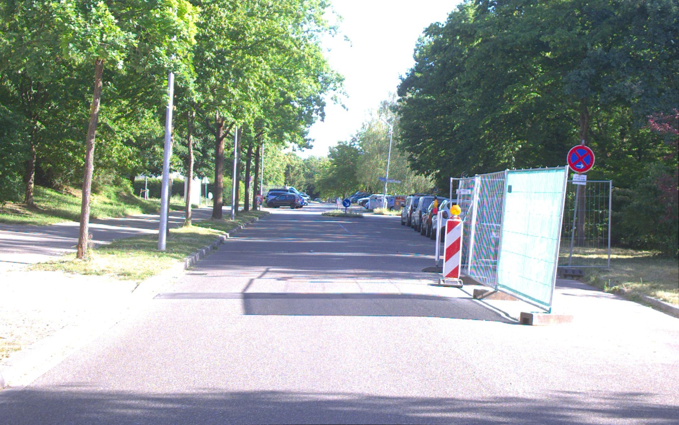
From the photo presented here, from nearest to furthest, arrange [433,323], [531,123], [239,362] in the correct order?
[239,362]
[433,323]
[531,123]

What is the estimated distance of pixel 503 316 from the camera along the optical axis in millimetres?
16274

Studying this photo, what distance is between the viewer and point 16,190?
45.4 m

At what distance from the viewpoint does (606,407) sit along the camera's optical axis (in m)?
9.24

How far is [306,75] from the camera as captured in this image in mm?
52278

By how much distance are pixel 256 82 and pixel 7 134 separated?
30.9ft

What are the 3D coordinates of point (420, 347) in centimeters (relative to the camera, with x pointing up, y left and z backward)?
(-142, -86, -1247)

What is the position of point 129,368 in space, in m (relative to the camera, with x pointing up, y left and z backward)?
(-1.42, 1.85, -10.83)

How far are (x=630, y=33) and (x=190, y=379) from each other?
30.0 meters

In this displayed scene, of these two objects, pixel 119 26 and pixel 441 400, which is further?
pixel 119 26

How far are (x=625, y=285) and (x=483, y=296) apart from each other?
471 cm

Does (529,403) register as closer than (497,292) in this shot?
Yes

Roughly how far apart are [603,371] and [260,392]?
357 cm

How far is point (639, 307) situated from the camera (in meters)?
19.2

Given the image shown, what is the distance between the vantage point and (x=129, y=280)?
19.5 meters

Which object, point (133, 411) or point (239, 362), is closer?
point (133, 411)

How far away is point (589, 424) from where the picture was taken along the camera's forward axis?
8537mm

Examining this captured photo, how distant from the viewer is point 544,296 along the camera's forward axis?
635 inches

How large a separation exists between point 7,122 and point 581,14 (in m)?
21.2

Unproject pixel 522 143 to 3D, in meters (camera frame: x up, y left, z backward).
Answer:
(2.56, -7.36, -48.09)

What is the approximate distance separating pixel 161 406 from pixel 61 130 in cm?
3942

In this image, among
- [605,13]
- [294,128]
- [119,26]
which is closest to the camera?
[119,26]

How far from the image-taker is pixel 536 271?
16860mm
